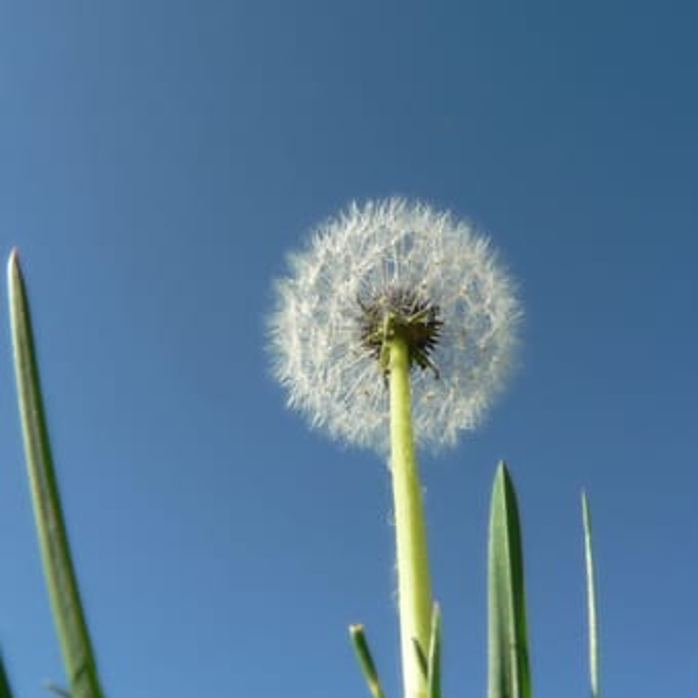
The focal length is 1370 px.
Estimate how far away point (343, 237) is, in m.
0.277
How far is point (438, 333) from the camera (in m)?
0.234
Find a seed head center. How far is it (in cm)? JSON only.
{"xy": [401, 325], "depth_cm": 22.8}
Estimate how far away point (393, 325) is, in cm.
22.7
